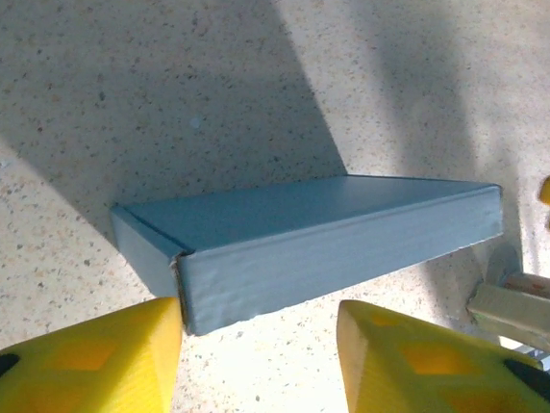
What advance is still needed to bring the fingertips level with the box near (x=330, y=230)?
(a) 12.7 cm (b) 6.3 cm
b
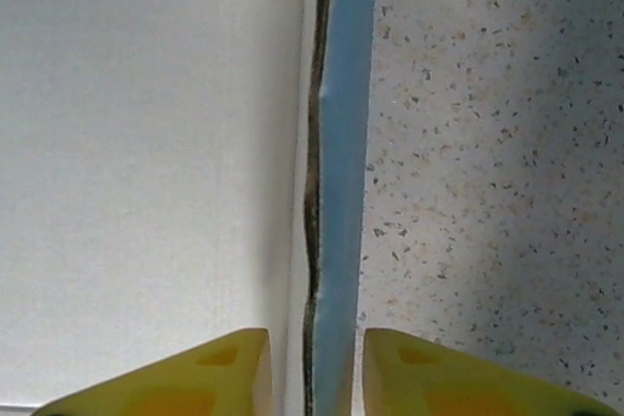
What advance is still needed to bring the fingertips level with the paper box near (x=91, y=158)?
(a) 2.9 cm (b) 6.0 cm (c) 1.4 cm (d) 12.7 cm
d
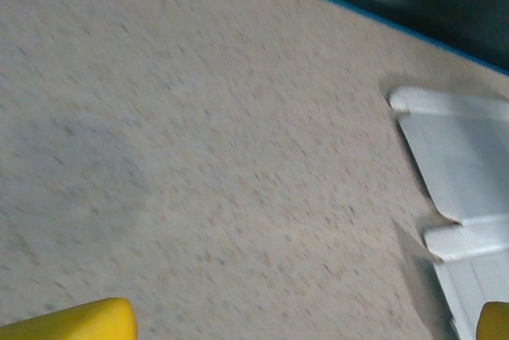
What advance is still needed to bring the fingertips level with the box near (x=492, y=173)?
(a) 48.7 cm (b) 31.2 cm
b
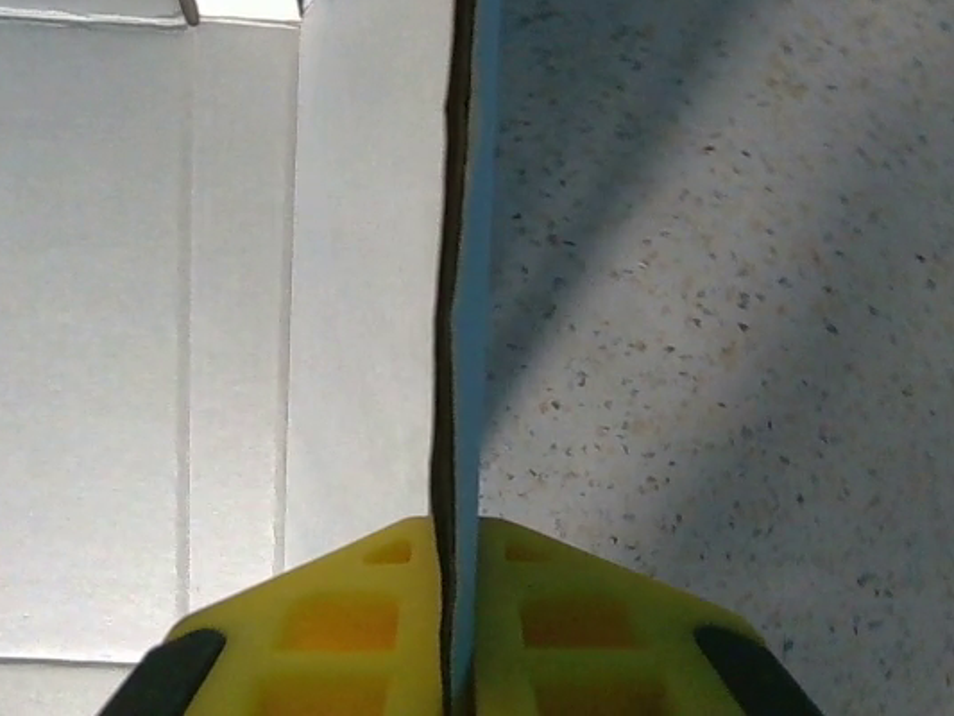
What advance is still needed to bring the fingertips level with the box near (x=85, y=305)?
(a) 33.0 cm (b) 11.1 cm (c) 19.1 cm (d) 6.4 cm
b
